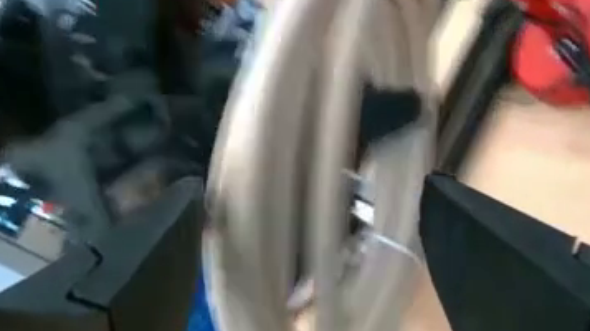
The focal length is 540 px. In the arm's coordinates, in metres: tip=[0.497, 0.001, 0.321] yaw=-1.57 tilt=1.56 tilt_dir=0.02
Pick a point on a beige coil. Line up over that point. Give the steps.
Beige coil: pixel (329, 118)
Spot straight below the gripper: (309, 195)
Offset right in the picture ≈ 0.014 m
Offset up in the picture ≈ 0.009 m
Picture right, in the arm's axes = (cos(yaw), sin(yaw)) = (cos(-1.57), sin(-1.57)) = (0.001, -1.000)
Picture up, in the arm's axes = (-sin(yaw), cos(yaw)) = (1.000, 0.001)
Move = offset right * picture right + offset up * picture up = 0.014 * (0.001, -1.000) + 0.009 * (1.000, 0.001) = (0.009, -0.014) m
Target = tip + move = (0.497, 0.001) + (0.009, -0.014) = (0.506, -0.013) m
Distance to move = sqrt(0.009^2 + (-0.014)^2) = 0.017 m
Lined up already (within 0.02 m)? 0.017 < 0.02, so yes
